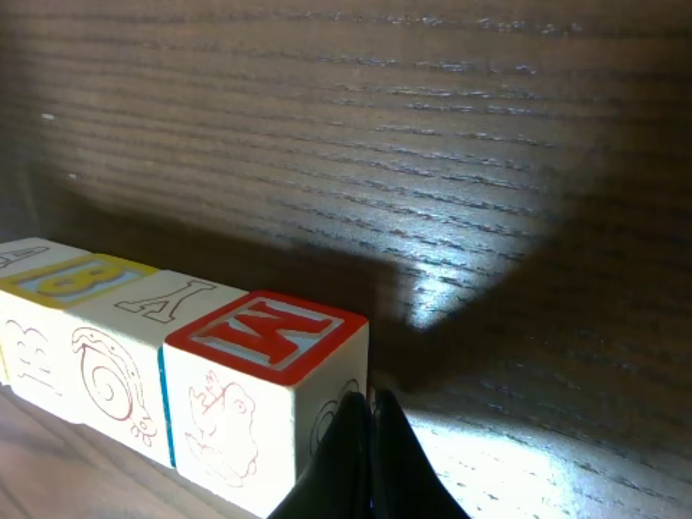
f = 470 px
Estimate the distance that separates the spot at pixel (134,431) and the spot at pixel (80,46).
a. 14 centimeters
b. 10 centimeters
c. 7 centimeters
b.
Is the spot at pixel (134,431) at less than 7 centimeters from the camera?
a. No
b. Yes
a.
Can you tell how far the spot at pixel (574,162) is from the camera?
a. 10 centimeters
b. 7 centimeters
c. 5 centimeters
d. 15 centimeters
b.
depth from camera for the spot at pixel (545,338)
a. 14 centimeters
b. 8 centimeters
b.
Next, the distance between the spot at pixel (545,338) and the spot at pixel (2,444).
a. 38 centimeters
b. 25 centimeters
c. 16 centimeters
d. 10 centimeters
b.
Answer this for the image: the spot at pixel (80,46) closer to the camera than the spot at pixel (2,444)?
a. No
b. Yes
b.
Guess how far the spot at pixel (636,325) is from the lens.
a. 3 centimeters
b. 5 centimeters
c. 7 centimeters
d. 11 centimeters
c.
